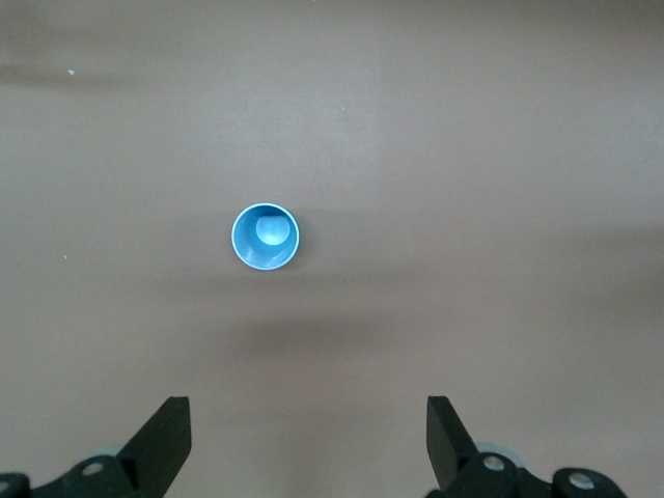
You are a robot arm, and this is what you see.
Query: Could a parallel gripper set to 20 centimeters close around the blue cup at (x=266, y=232)?
A: No
B: Yes
Result: B
